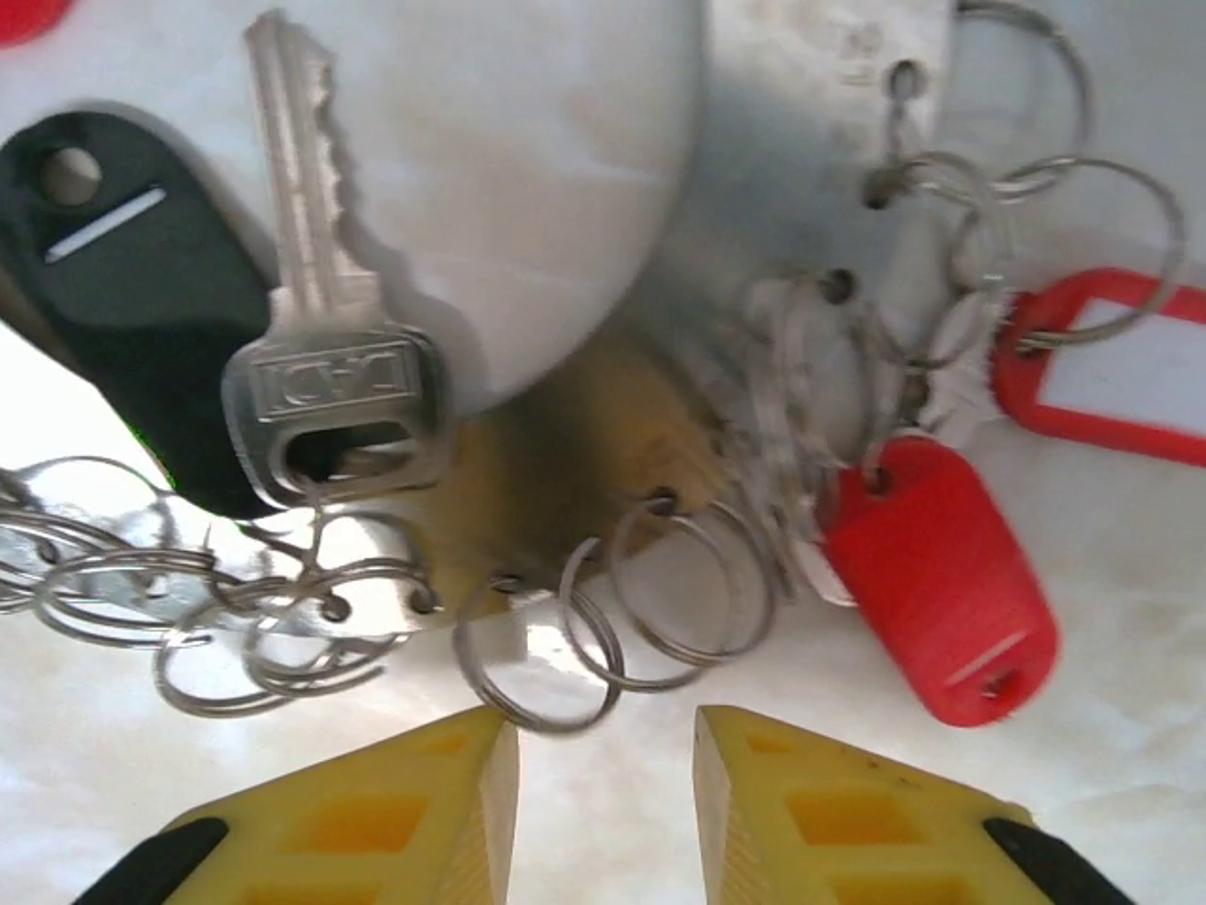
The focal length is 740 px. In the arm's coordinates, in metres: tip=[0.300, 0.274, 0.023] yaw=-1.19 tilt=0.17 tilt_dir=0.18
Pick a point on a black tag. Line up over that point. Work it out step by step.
Black tag: at (132, 283)
Going straight down, the gripper lands at: (604, 679)
Error right in the picture ≈ -0.052 m
Error up in the picture ≈ 0.055 m
Picture right, in the arm's axes = (cos(yaw), sin(yaw)) = (cos(-1.19), sin(-1.19)) = (0.372, -0.928)
Picture up, in the arm's axes = (-sin(yaw), cos(yaw)) = (0.928, 0.372)
Move = error right × picture right + error up × picture up = -0.052 × (0.372, -0.928) + 0.055 × (0.928, 0.372) = (0.032, 0.069) m
New position = tip + move = (0.300, 0.274) + (0.032, 0.069) = (0.332, 0.343) m
Distance to move = √(0.032² + 0.069²) = 0.076 m
Already lined up (within 0.02 m)? 0.076 ≥ 0.02, so no
